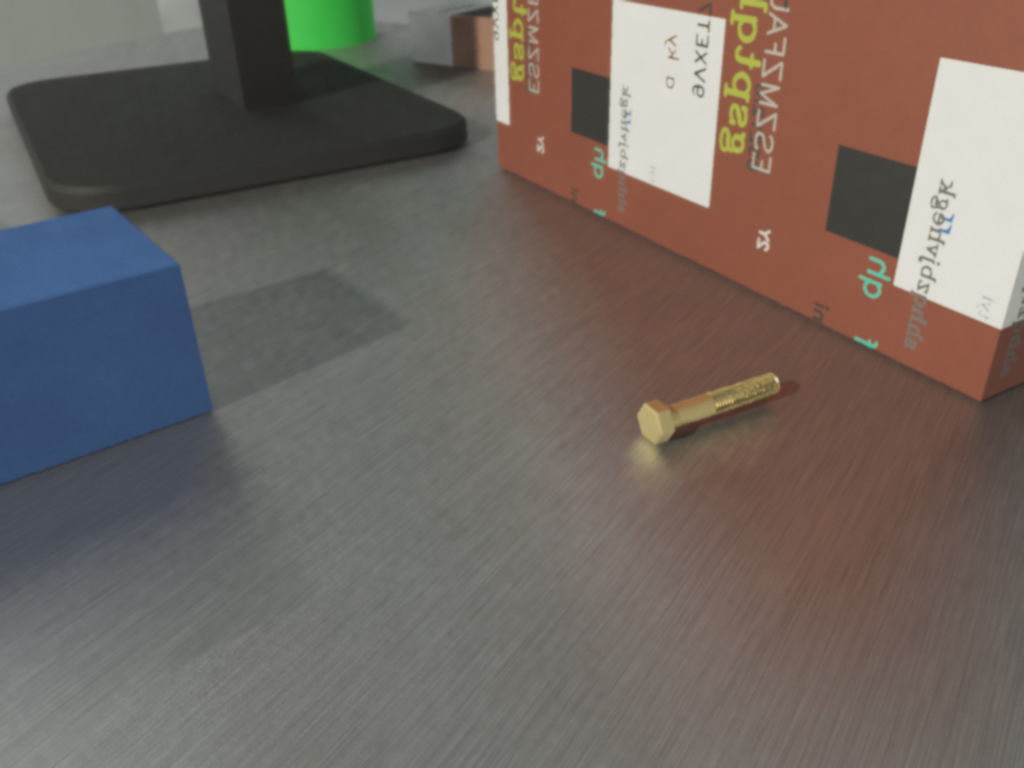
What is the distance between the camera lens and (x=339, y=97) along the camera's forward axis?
0.423m

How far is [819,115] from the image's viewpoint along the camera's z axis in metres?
0.212

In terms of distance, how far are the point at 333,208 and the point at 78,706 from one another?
0.708 ft

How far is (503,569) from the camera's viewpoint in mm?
155

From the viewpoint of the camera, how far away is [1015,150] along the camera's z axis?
0.174 m

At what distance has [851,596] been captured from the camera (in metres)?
0.147

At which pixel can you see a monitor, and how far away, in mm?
(220, 121), 389 mm

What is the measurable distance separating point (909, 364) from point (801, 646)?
0.319ft

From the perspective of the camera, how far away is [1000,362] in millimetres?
193

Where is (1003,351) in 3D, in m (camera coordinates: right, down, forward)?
(0.105, -0.007, 0.192)

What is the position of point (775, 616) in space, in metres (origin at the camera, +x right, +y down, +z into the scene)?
(0.042, 0.037, 0.144)

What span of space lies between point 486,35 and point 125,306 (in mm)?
374

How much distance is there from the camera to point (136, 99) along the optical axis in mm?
430

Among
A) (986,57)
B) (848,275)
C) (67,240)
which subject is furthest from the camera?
(848,275)

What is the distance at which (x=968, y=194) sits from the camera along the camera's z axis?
0.185 meters

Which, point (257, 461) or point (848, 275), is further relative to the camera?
point (848, 275)

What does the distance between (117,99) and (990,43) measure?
1.275 feet

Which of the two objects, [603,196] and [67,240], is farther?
[603,196]
